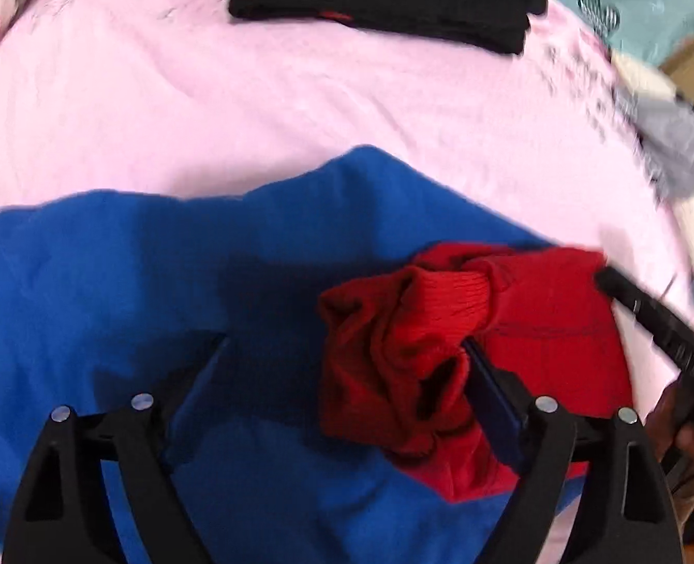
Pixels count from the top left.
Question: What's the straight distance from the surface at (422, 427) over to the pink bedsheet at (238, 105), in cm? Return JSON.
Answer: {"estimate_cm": 17.0}

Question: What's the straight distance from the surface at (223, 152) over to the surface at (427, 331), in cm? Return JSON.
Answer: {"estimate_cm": 12.4}

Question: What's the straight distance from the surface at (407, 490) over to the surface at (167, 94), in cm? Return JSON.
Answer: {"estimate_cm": 23.3}

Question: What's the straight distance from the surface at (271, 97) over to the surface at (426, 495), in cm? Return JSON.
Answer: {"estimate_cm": 21.7}

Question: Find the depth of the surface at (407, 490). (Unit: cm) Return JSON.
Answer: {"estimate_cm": 11.7}

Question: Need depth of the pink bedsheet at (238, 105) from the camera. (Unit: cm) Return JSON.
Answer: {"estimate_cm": 14.4}

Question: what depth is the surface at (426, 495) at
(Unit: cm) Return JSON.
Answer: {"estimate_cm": 11.9}

